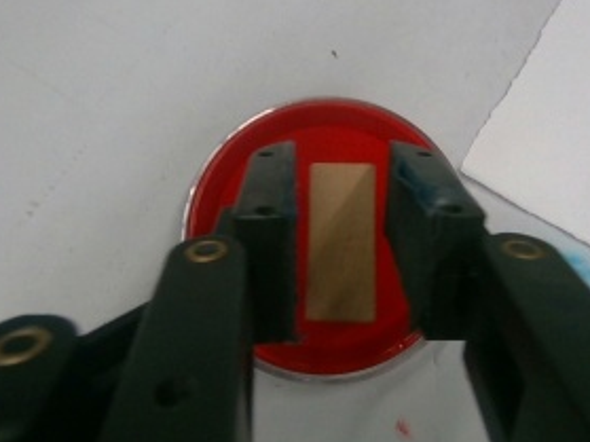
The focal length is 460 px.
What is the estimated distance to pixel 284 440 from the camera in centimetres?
12.8

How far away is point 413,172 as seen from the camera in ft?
0.295

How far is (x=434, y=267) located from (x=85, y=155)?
0.396ft

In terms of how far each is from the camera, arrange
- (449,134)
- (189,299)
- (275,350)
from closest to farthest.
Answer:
(189,299), (275,350), (449,134)

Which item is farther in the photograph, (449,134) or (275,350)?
(449,134)

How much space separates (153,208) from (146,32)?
62mm

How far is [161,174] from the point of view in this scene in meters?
0.147

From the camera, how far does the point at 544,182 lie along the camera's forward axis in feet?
0.441

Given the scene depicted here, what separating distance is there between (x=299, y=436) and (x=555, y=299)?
0.295 feet

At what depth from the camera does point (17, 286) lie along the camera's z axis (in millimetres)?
144

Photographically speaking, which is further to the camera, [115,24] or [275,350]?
[115,24]

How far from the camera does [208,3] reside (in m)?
0.157

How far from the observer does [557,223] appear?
0.432 ft

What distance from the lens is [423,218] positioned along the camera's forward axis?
80 millimetres

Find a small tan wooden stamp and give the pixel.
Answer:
(341,242)

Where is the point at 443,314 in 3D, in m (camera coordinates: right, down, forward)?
(0.027, 0.017, 0.081)

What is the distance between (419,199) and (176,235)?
85 millimetres

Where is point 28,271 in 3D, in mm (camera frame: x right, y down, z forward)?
(-82, 16, 145)
